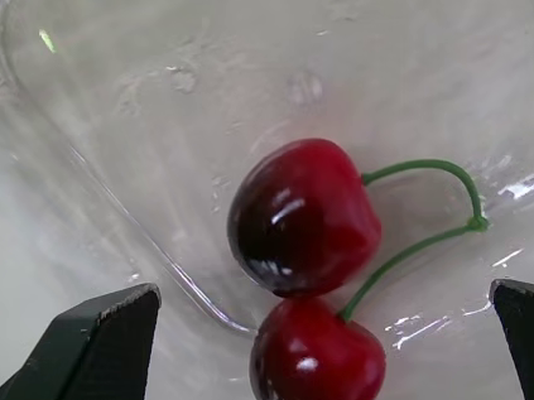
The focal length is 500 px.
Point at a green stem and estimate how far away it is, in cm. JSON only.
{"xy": [477, 225], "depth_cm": 12.1}
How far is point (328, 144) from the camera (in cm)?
11.1
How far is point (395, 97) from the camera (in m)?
0.11
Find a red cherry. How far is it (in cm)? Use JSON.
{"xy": [303, 226], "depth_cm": 9.5}
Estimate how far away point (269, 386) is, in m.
0.11
